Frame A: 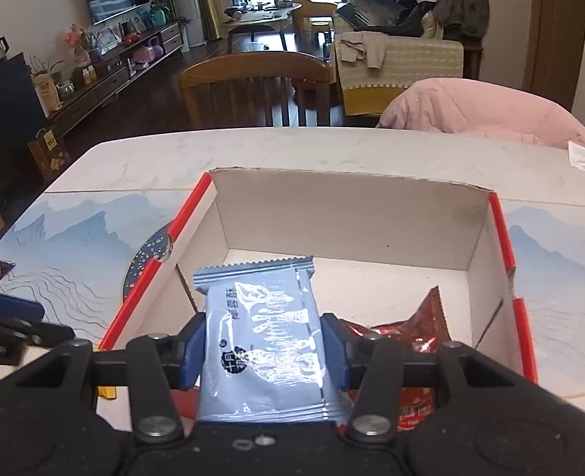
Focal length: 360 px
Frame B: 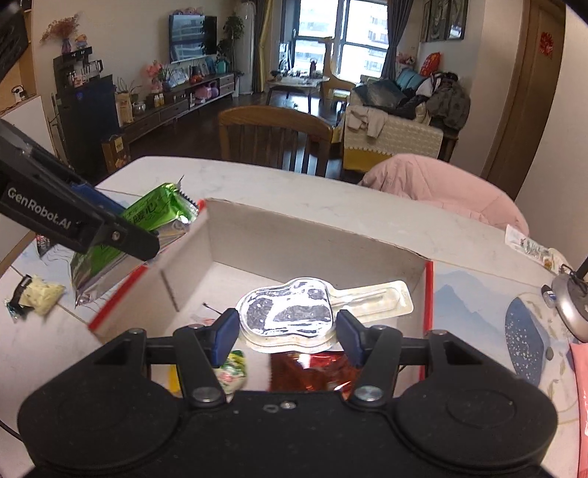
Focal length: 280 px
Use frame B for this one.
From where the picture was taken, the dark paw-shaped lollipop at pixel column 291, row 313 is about one hundred forty-one millimetres away.
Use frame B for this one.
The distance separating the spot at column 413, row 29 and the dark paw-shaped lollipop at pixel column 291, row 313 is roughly four thousand eight hundred thirty-four millimetres.
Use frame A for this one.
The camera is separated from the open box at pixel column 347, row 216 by three hundred fifty-two millimetres.
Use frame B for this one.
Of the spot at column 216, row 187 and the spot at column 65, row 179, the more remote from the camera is the spot at column 216, row 187.
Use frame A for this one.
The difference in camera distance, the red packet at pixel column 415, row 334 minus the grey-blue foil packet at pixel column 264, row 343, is one hundred twelve millimetres.
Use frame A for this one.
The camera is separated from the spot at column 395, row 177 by three hundred fourteen millimetres.
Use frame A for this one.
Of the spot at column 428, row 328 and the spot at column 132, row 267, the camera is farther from the spot at column 132, row 267.
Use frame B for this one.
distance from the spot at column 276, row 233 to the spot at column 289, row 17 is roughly five thousand eighty-eight millimetres
